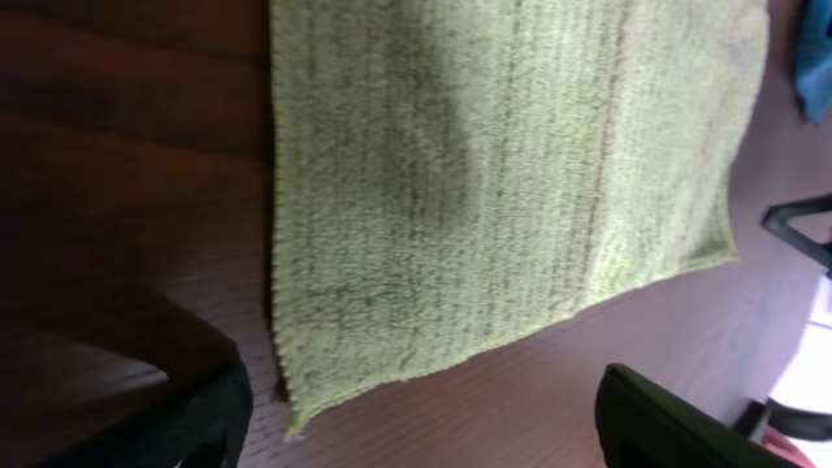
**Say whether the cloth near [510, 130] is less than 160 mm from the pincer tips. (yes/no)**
Yes.

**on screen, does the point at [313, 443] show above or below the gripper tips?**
Below.

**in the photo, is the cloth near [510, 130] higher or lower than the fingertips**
Higher.

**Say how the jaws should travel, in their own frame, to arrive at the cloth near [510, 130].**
Right: 30 mm, up: 42 mm, forward: 67 mm.

